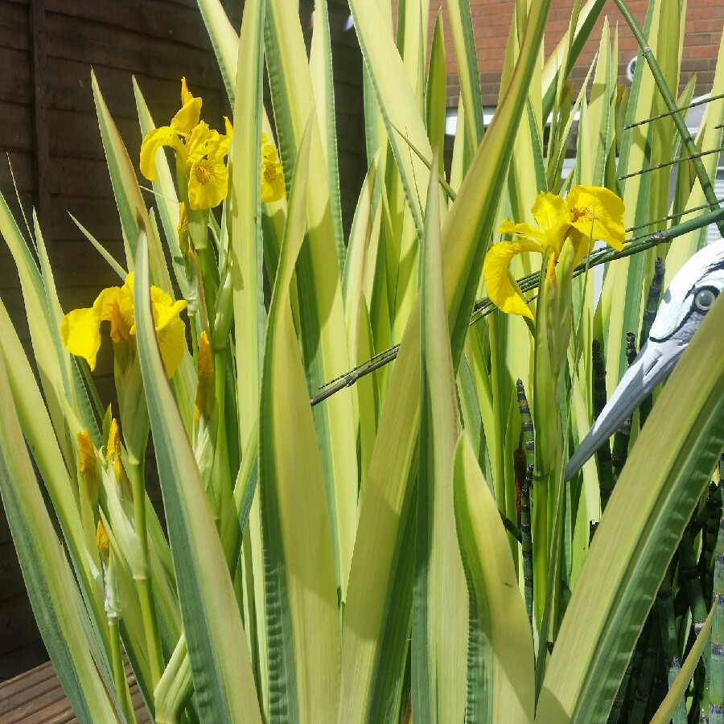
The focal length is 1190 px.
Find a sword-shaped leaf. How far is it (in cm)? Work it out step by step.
Pixel: (293, 505)
Edges: (302, 717), (312, 119)
Apparent size = √((312 - 302)² + (717 - 119)²) = 598 px
Real size ≈ 40.0 cm
Depth = focal length · real size / apparent size = 1190 · 40.0 / 598 = 79.6 cm
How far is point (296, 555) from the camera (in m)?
0.793
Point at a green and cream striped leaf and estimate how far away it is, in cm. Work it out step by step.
Pixel: (128, 195)
Edges: (91, 72), (166, 293)
Apparent size = √((166 - 91)² + (293 - 72)²) = 233 px
Real size ≈ 20.9 cm
Depth = focal length · real size / apparent size = 1190 · 20.9 / 233 = 106.7 cm
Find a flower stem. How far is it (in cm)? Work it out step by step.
Pixel: (145, 573)
Edges: (132, 459), (154, 688)
Apparent size = √((154 - 132)² + (688 - 459)²) = 230 px
Real size ≈ 15.5 cm
Depth = focal length · real size / apparent size = 1190 · 15.5 / 230 = 80.2 cm
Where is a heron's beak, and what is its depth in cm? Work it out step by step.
Pixel: (627, 396)
Edges: (565, 479), (674, 337)
Apparent size = √((674 - 565)² + (479 - 337)²) = 179 px
Real size ≈ 11.8 cm
Depth = focal length · real size / apparent size = 1190 · 11.8 / 179 = 78.4 cm
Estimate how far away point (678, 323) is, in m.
0.783
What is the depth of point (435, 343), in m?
0.721
